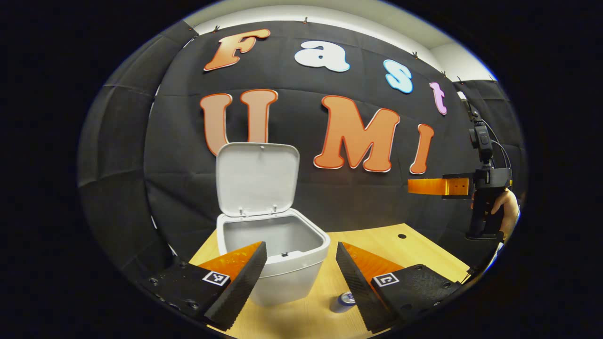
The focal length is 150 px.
Question: How much distance separates the camera from point (188, 183) (cm)? A rough figure will do. Number only.
Answer: 53

Question: what is distance of point (261, 258) to the camera
I need it in cm. A rough figure will do. Number only.
Answer: 12

Question: Where along the depth axis is point (385, 209), counting from the camera (cm)? A rough figure will do. Number only.
Answer: 71

Question: How far back from the lens is point (281, 223) (cm)? A rough figure will do. Number only.
Answer: 44

Question: For point (242, 174) and point (404, 128), whose distance to the camera is larger?
Answer: point (404, 128)

Question: Let me know the depth of point (300, 59). I need it in cm. A rough figure will do. Number only.
Answer: 45

